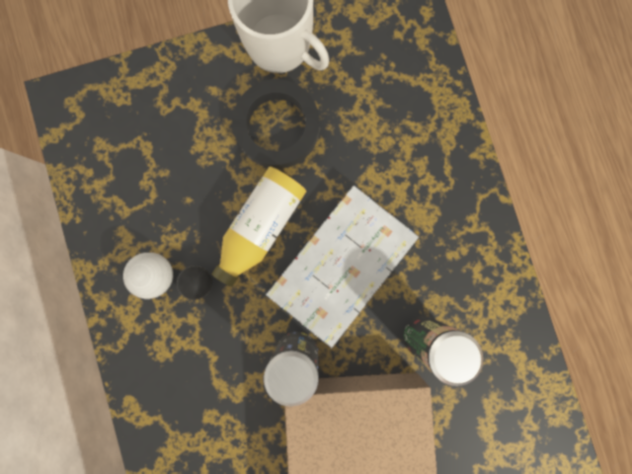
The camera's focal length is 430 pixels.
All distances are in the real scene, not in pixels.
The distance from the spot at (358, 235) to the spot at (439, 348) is 0.170 metres.
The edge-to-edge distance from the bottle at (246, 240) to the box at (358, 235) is 0.031 metres.
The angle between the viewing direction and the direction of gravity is 4°.
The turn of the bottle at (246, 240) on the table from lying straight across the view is 57°.
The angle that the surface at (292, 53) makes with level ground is 87°.
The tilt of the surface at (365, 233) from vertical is 90°.
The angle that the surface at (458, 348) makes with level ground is 0°.
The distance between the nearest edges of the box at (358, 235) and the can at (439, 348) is 0.061 metres.
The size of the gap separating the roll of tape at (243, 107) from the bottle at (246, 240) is 0.005 metres.
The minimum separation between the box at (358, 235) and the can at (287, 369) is 0.009 metres.
